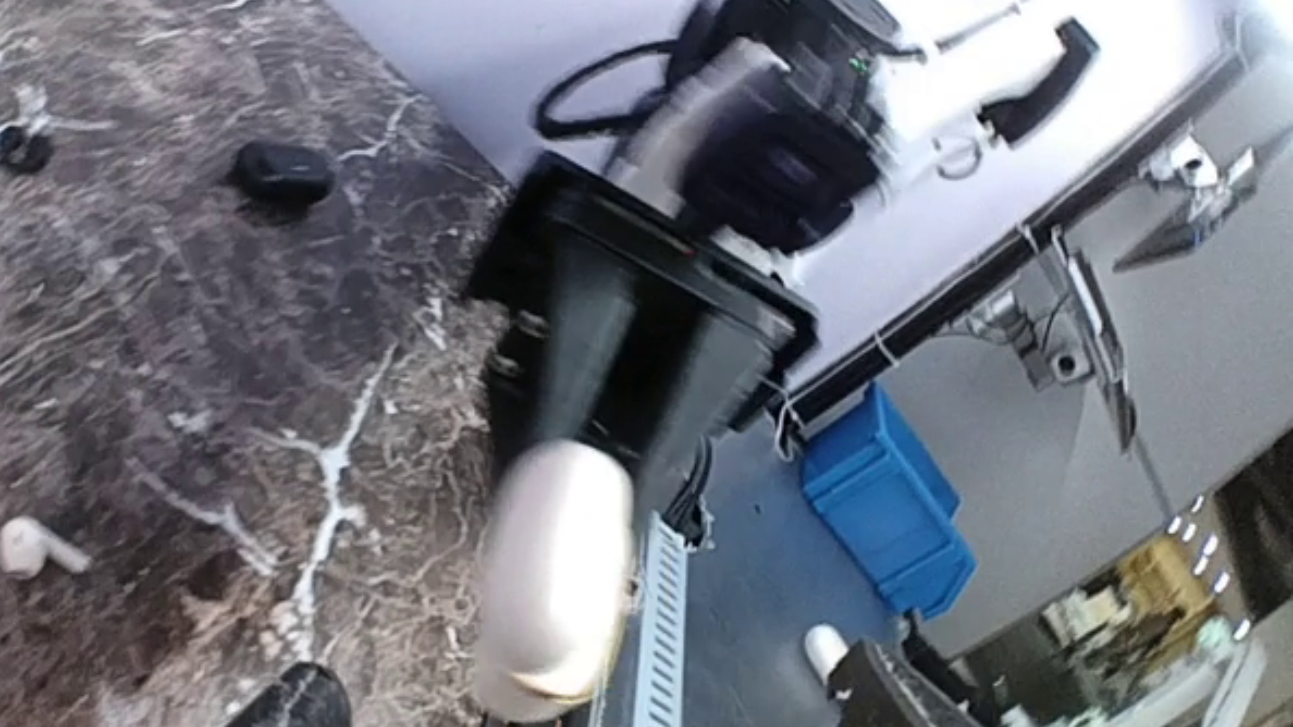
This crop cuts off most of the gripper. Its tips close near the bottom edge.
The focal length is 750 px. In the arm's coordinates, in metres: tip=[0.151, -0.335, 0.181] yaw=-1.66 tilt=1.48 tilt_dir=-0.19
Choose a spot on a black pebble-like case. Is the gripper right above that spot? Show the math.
Black pebble-like case: at (281, 173)
Where the gripper would land: below the picture
Gap right in the picture ≈ -0.081 m
Gap up in the picture ≈ 0.312 m
Picture right, in the arm's axes = (cos(yaw), sin(yaw)) = (cos(-1.66), sin(-1.66)) = (-0.089, -0.996)
Picture up, in the arm's axes = (-sin(yaw), cos(yaw)) = (0.996, -0.089)
Move = gap right × picture right + gap up × picture up = -0.081 × (-0.089, -0.996) + 0.312 × (0.996, -0.089) = (0.318, 0.053) m
Target = tip + move = (0.151, -0.335) + (0.318, 0.053) = (0.469, -0.282) m
Distance to move = √(0.318² + 0.053²) = 0.322 m
Lined up (within 0.02 m)? 0.322 ≥ 0.02, so no
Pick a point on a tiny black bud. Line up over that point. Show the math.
Tiny black bud: at (25, 146)
Where the gripper would land: below the picture
Gap right in the picture ≈ -0.182 m
Gap up in the picture ≈ 0.211 m
Picture right, in the arm's axes = (cos(yaw), sin(yaw)) = (cos(-1.66), sin(-1.66)) = (-0.089, -0.996)
Picture up, in the arm's axes = (-sin(yaw), cos(yaw)) = (0.996, -0.089)
Move = gap right × picture right + gap up × picture up = -0.182 × (-0.089, -0.996) + 0.211 × (0.996, -0.089) = (0.226, 0.162) m
Target = tip + move = (0.151, -0.335) + (0.226, 0.162) = (0.377, -0.173) m
Distance to move = √(0.226² + 0.162²) = 0.278 m
Lined up before moving (within 0.02 m)? 0.278 ≥ 0.02, so no
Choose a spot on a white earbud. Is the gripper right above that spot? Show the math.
White earbud: at (38, 545)
Where the gripper would land: below the picture
Gap right in the picture ≈ -0.071 m
Gap up in the picture ≈ 0.064 m
Picture right, in the arm's axes = (cos(yaw), sin(yaw)) = (cos(-1.66), sin(-1.66)) = (-0.089, -0.996)
Picture up, in the arm's axes = (-sin(yaw), cos(yaw)) = (0.996, -0.089)
Move = gap right × picture right + gap up × picture up = -0.071 × (-0.089, -0.996) + 0.064 × (0.996, -0.089) = (0.070, 0.065) m
Target = tip + move = (0.151, -0.335) + (0.070, 0.065) = (0.221, -0.270) m
Distance to move = √(0.070² + 0.065²) = 0.096 m
Lined up (within 0.02 m)? 0.096 ≥ 0.02, so no
